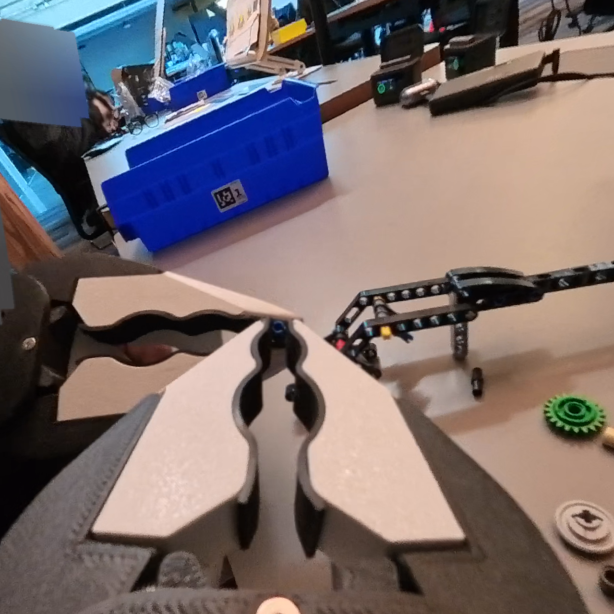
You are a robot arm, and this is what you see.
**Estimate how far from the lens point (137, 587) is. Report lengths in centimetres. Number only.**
5.1

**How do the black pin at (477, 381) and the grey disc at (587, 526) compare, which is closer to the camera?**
grey disc

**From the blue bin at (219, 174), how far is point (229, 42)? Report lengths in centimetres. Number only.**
105.8

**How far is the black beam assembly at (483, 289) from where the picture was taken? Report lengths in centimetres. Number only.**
19.8

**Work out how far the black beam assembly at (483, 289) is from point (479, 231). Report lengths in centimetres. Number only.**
14.5

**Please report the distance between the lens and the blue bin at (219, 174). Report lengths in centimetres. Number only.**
50.0

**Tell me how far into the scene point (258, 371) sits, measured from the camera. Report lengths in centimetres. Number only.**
10.2

